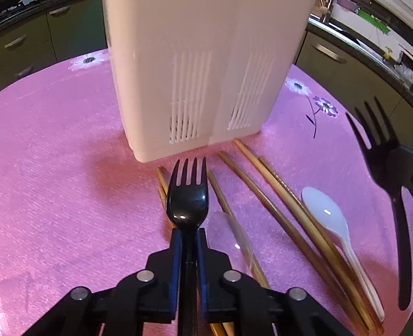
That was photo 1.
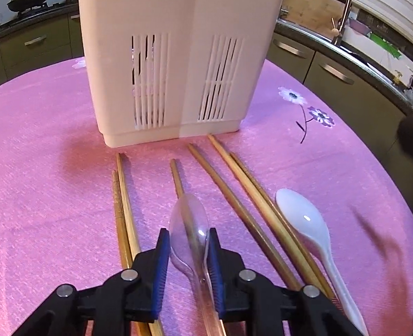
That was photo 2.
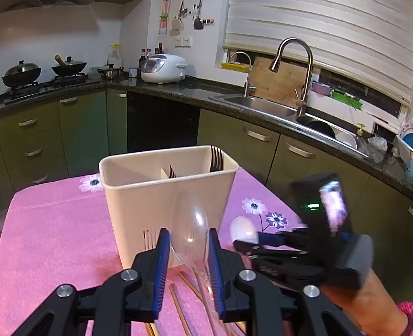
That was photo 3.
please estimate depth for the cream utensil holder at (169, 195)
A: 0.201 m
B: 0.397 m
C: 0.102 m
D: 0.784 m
A
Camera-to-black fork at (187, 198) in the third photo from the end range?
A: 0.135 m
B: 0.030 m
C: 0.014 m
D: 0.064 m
A
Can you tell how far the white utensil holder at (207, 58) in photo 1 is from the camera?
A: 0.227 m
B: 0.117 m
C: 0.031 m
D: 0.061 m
B
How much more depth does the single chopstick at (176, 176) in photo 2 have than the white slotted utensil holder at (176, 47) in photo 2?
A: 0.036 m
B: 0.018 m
A
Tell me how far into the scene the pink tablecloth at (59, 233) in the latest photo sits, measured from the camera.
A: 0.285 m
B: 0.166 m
A
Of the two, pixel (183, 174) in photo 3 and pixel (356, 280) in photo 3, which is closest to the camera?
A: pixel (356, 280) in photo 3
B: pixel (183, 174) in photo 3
A
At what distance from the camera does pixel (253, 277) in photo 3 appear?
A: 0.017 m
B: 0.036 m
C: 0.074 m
C
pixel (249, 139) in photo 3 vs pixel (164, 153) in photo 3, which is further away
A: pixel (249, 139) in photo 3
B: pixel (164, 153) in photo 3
A
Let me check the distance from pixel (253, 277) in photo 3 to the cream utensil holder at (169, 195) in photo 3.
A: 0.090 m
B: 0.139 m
B
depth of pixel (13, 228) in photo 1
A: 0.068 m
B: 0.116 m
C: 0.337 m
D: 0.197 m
B
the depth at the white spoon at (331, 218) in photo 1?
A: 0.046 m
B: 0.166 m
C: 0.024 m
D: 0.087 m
B
